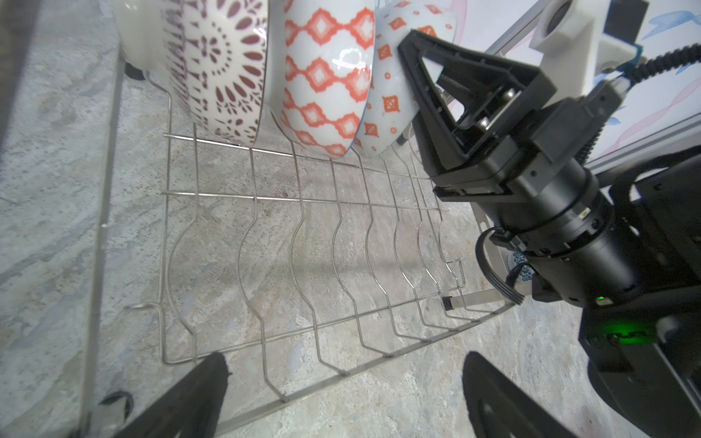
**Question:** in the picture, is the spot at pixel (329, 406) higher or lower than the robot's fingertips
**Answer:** lower

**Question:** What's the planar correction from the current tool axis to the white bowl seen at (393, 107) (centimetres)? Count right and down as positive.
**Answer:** (+3.4, -8.0)

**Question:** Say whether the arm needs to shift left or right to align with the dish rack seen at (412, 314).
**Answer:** right

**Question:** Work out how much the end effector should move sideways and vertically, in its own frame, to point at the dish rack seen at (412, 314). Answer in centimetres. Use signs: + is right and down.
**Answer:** (+7.8, +11.9)

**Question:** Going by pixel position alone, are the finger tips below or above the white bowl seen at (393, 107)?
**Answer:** below

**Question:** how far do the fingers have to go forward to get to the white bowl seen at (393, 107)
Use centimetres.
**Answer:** 11.7

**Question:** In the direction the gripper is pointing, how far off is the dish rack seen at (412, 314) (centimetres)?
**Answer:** 14.1

